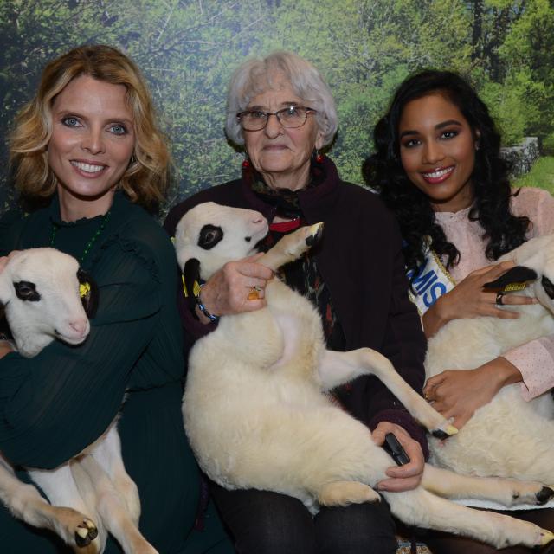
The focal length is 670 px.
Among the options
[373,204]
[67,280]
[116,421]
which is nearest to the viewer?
[67,280]

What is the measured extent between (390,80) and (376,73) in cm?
10

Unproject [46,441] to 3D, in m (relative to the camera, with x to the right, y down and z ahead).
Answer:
(-0.82, 0.58, 2.36)

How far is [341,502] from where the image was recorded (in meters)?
2.29

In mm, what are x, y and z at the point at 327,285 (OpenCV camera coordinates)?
(238, 39, 3145)

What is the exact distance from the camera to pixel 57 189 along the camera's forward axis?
3236mm

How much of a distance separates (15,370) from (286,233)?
1.39m

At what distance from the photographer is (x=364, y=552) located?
2.39 m

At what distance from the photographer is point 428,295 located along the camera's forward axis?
11.1 feet

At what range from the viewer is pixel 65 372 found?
7.80 ft

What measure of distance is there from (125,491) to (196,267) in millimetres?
930

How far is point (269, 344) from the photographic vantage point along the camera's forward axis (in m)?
2.63

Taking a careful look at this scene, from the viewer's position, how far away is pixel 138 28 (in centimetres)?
377

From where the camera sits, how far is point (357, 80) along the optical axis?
13.0 ft

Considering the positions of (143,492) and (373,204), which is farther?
(373,204)

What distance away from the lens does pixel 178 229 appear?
293 cm

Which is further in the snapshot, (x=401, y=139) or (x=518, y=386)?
(x=401, y=139)

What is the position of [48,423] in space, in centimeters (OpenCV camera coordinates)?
(-80, 52, 234)

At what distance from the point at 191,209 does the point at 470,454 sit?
5.18ft

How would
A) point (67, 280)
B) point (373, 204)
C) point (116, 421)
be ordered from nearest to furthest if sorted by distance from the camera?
1. point (67, 280)
2. point (116, 421)
3. point (373, 204)

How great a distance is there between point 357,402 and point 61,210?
5.35 feet

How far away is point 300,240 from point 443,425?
90 centimetres
